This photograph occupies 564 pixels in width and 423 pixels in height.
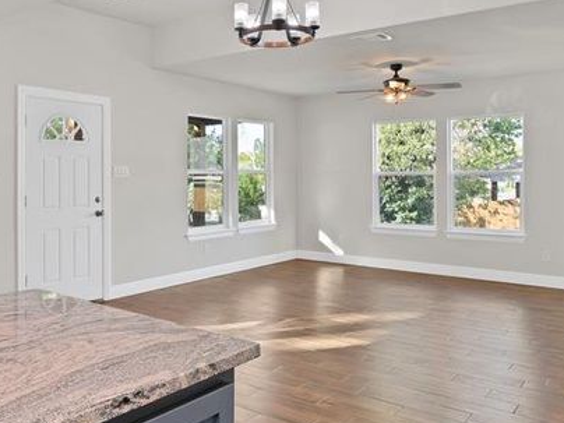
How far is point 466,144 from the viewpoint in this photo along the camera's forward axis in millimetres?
7812

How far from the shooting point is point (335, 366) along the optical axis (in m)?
4.17

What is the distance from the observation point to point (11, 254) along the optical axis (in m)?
4.91

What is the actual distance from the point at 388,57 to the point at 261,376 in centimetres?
365

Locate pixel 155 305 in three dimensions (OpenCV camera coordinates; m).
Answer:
(-1.27, 0.93, 5.76)

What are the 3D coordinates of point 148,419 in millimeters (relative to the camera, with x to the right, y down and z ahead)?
(-279, 427, 1200)

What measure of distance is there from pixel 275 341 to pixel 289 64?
3055 mm

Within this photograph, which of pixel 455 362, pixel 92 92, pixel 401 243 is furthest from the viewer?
pixel 401 243

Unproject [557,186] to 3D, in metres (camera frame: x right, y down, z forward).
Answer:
(3.02, -0.30, 7.22)

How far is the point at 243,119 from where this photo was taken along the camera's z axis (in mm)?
7891

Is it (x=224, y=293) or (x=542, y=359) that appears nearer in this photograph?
(x=542, y=359)

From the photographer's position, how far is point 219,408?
1.39 metres

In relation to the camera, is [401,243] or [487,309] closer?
[487,309]

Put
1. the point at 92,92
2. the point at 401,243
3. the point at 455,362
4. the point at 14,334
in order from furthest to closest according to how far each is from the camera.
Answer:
the point at 401,243
the point at 92,92
the point at 455,362
the point at 14,334

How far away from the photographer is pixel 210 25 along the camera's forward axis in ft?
18.9

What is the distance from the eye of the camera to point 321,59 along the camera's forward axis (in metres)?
6.14

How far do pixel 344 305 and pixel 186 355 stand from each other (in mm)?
4817

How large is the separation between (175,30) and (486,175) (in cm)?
419

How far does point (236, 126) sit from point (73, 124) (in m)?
2.73

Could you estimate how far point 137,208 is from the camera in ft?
20.5

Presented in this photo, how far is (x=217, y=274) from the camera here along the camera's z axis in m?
7.46

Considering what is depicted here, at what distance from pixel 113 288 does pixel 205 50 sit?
2.61 meters

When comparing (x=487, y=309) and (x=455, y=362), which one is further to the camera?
(x=487, y=309)
